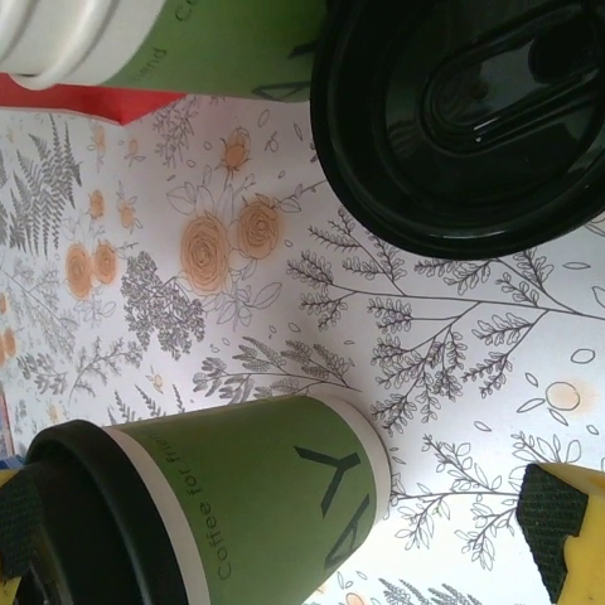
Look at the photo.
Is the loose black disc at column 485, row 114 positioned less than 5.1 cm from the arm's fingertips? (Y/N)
N.
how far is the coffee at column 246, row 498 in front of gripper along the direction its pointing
2.9 cm.
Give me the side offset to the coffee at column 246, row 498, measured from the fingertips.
0.9 cm to the left.
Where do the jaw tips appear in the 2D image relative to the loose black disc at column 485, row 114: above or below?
Below.
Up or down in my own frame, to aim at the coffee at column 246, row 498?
Down.
